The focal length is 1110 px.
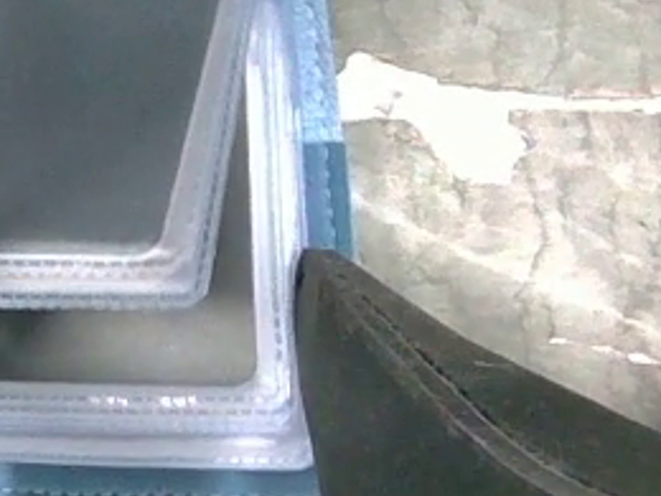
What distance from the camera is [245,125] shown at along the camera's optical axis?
0.499 ft

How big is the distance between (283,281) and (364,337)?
0.04 metres

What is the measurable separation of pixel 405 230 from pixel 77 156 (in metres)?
0.06

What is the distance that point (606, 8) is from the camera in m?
0.16

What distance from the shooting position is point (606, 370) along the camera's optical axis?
0.563ft

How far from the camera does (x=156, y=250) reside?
0.12m

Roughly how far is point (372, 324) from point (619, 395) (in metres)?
0.07

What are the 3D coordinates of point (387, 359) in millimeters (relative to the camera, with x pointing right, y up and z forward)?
(5, -10, 107)

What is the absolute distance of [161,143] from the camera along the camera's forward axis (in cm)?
13.4

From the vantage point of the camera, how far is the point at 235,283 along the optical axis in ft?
0.50

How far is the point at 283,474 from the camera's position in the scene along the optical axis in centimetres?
17.3

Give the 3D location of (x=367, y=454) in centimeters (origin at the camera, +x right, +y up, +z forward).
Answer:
(0.3, -2.0, 11.5)

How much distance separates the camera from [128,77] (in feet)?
0.46

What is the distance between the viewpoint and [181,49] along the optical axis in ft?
0.47

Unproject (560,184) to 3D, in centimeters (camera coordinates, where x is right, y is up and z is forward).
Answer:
(3.1, 0.9, 16.7)
